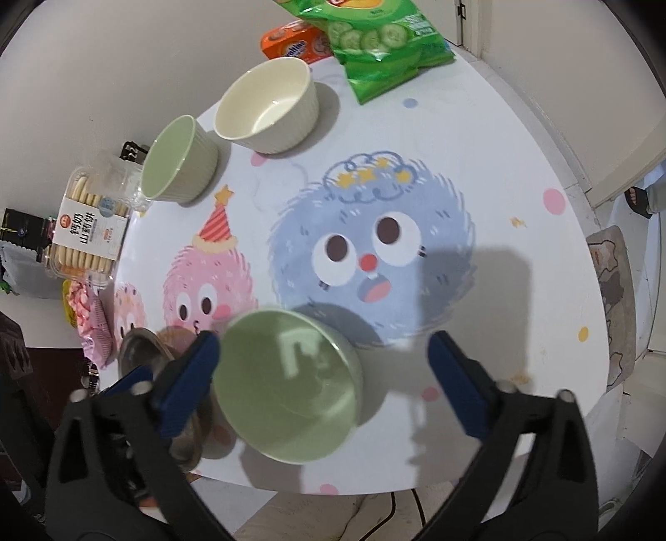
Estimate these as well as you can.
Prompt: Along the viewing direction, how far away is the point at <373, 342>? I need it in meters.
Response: 0.195 m.

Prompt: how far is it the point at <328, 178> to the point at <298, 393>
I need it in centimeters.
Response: I get 20.0 cm.

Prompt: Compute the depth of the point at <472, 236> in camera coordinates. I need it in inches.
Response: The depth is 6.9 in.

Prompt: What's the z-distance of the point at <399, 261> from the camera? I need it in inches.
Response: The camera is 7.7 in from the point at <399, 261>.

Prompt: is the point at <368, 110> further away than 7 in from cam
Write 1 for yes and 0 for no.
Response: 1

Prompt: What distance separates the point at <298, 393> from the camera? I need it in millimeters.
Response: Around 210 mm.

